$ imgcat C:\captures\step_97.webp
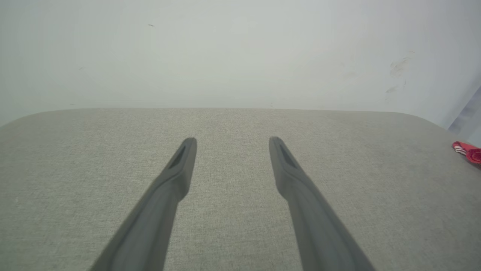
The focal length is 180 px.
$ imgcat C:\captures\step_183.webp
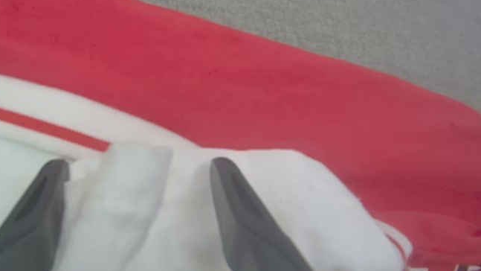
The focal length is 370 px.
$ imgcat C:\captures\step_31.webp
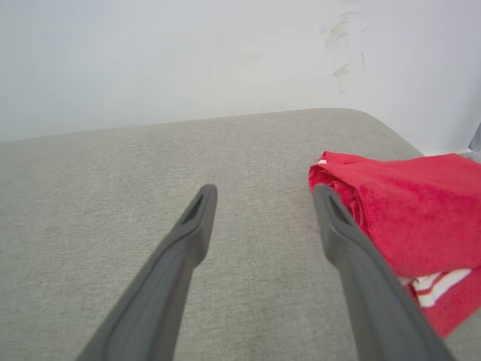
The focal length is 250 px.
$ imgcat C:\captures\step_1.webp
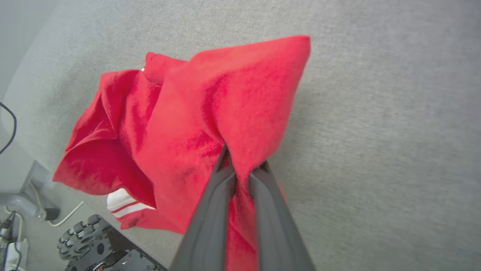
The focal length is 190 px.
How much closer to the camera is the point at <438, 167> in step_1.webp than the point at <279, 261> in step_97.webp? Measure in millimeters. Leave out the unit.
52
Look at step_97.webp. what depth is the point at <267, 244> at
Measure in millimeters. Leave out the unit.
185
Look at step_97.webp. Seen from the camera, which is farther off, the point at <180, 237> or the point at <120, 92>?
point at <120, 92>
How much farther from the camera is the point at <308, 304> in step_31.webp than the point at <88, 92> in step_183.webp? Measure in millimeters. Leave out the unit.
52
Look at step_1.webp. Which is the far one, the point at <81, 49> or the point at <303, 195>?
point at <81, 49>
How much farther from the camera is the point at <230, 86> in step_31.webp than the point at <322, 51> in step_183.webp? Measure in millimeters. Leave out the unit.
377
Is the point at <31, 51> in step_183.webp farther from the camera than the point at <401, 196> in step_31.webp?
No
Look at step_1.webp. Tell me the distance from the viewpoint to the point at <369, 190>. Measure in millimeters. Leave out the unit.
132
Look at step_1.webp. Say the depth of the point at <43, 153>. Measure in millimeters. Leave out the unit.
258
